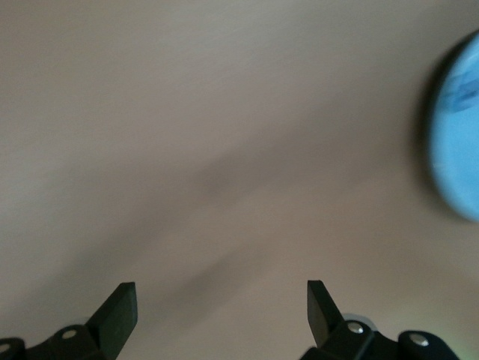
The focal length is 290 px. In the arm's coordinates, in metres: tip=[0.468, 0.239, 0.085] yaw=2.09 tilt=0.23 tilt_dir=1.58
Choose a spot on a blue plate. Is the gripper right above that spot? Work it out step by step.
Blue plate: at (454, 120)
Where the gripper would land: (206, 227)
Gap right in the image ≈ 0.239 m
Gap up in the image ≈ 0.088 m
Image right, in the arm's axes = (cos(yaw), sin(yaw)) = (cos(2.09), sin(2.09)) = (-0.496, 0.868)
Image up, in the arm's axes = (-sin(yaw), cos(yaw)) = (-0.868, -0.496)
Move = gap right * image right + gap up * image up = 0.239 * (-0.496, 0.868) + 0.088 * (-0.868, -0.496) = (-0.195, 0.164) m
Target = tip + move = (0.468, 0.239) + (-0.195, 0.164) = (0.273, 0.403) m
Length of the move = sqrt((-0.195)^2 + 0.164^2) = 0.255 m
Lined up (within 0.02 m)? 0.255 >= 0.02, so no
